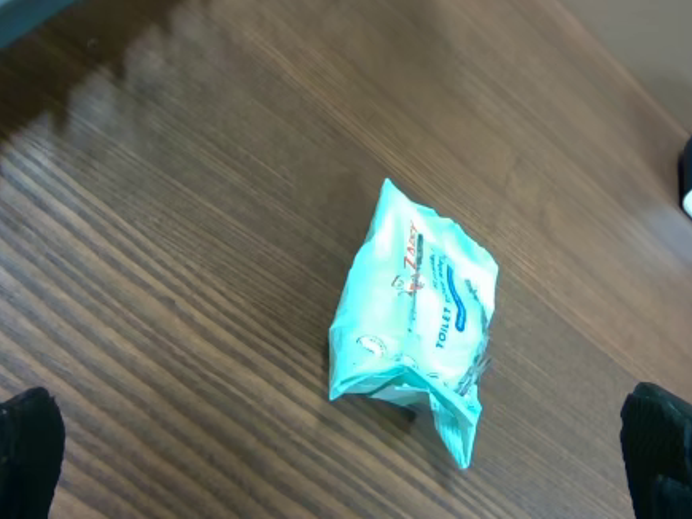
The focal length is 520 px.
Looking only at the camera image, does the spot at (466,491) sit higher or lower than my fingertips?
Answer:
lower
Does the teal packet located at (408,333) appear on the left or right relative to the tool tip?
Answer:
right
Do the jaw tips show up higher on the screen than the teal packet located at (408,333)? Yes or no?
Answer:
no
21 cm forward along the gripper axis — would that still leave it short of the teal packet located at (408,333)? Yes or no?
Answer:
no
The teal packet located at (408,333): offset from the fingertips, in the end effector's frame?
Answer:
2.2 cm right, then 5.7 cm down, then 10.1 cm forward
